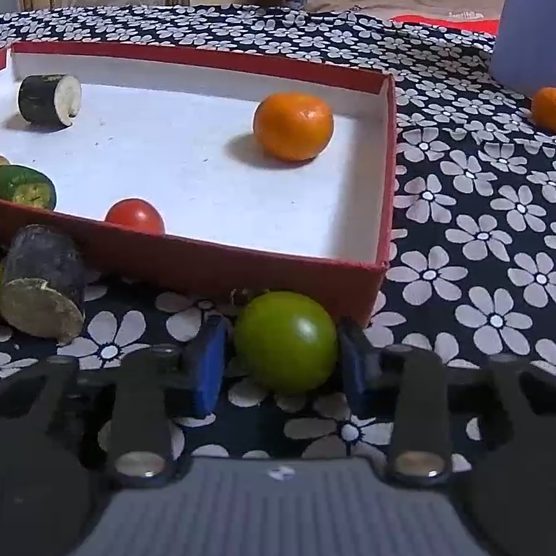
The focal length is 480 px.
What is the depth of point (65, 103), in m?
0.293
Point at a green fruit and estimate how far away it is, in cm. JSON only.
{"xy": [285, 336], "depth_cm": 12.7}
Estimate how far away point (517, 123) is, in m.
0.355
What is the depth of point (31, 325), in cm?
15.9
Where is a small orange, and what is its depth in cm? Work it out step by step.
Location: (292, 122)
Endpoints: (253, 127), (333, 127)
Size in pixels = 333 - 253 = 80 px
True size ≈ 4.4 cm
Depth = focal length × true size / size in pixels = 480 × 4.4 / 80 = 26.4 cm
